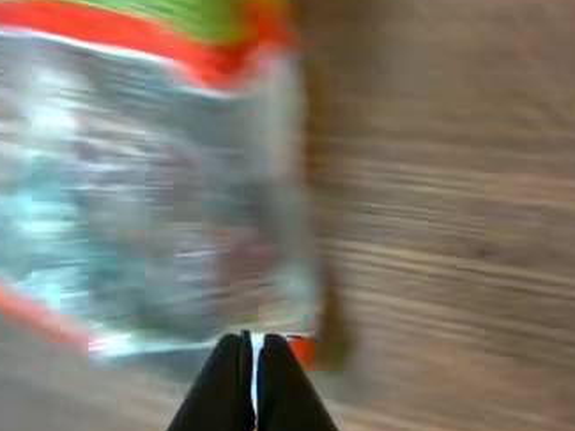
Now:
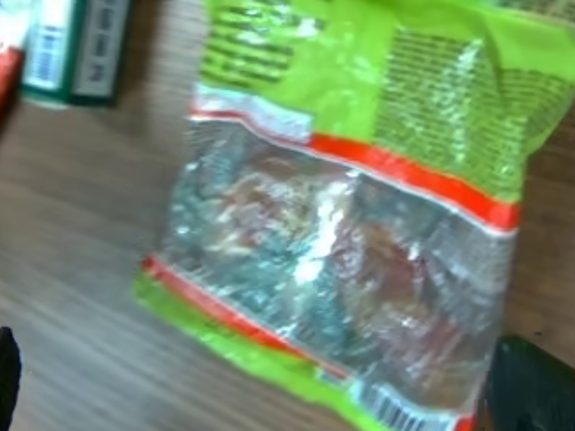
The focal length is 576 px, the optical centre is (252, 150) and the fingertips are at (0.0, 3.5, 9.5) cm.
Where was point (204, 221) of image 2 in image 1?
out of view
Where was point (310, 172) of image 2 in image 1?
[1, 55]
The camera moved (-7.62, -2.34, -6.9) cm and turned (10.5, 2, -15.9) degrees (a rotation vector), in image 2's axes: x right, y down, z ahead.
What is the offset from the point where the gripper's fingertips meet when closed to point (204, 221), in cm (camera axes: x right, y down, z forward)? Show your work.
In image 1: out of view, so can't triangulate
Depth ≈ 21.5 cm
Right of the camera = (x - centre x) · depth / focal length = (204 - 252) · 21.5 / 576 = -1.8 cm
Down from the camera = (y - centre y) · depth / focal length = (221 - 150) · 21.5 / 576 = 2.7 cm
Offset = (right, down, depth) - fingertips = (-1.8, 2.7, 21.5) - (0.0, 3.5, 9.5) = (-1.8, -0.8, 12.0) cm
Would closing now pinch that exact spot? no
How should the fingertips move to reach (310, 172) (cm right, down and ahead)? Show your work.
In image 1: (1, 55)
Lens distortion: small
Without the rotation = (1, 55) rotated by (-10.5, -2, 15.9) degrees = (4, 92)
Disparity in x = 4 - 310 = -306 px
Pixels from centre = 4 - 252 = -248 px
Depth = (focal length · move right - pixels from centre · move ahead) / disparity = (576 · (-7.62) - (-248) · (-6.9)) / (-306) = (-4389.12 - 1711.2) / (-306) = -6100.32 / (-306) = 19.9 cm
Right of the camera = (x - centre x) · depth / focal length = (310 - 252) · 19.9 / 576 = 2.0 cm
Down from the camera = (y - centre y) · depth / focal length = (172 - 150) · 19.9 / 576 = 0.8 cm
Offset = (right, down, depth) - fingertips = (2.0, 0.8, 19.9) - (0.0, 3.5, 9.5) = (2.0, -2.7, 10.4) cm
Would closing now pinch that exact spot? no
